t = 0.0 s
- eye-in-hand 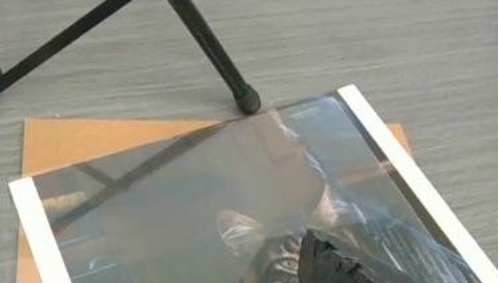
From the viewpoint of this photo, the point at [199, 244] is 39.3 centimeters away.
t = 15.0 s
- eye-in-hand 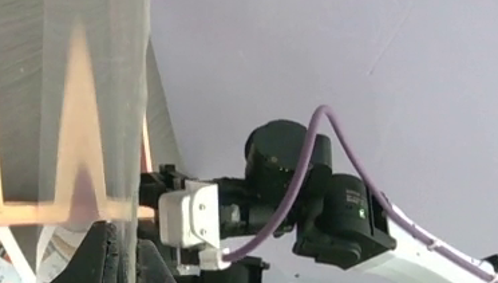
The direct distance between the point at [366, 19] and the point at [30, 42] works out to 52.0 centimeters.
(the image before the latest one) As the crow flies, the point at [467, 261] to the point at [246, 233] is 15.9 centimeters.
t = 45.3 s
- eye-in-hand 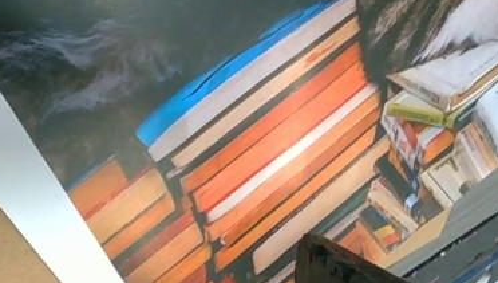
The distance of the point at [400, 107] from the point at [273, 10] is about 10.1 centimeters.
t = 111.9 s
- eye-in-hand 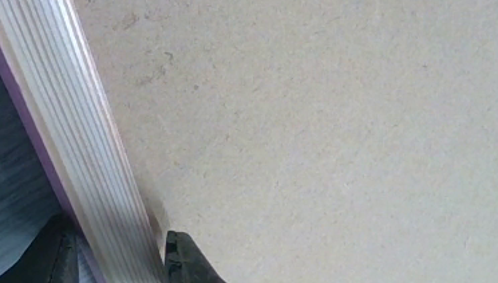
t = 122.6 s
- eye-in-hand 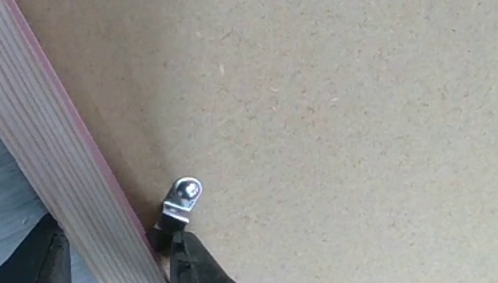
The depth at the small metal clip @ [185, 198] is 15.7 centimeters.
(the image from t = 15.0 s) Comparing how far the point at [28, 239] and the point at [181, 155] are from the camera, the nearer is the point at [28, 239].
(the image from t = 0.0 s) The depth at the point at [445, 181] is 48.8 centimeters.
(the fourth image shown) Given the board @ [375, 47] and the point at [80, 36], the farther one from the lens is the board @ [375, 47].
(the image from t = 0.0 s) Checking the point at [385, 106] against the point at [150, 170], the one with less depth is the point at [150, 170].
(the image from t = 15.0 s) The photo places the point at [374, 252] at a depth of 56.6 centimeters.
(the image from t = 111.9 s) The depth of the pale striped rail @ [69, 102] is 12.6 centimeters.
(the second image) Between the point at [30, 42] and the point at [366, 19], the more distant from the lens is the point at [366, 19].
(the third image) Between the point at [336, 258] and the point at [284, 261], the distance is 14.5 centimeters.
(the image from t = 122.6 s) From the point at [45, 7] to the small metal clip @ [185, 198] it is 6.3 centimeters.
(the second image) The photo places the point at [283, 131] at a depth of 52.3 centimeters.
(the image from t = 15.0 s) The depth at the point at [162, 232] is 46.6 centimeters.
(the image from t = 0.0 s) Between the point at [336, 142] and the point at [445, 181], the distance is 8.9 centimeters.
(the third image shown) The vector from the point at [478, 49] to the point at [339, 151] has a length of 8.2 centimeters.
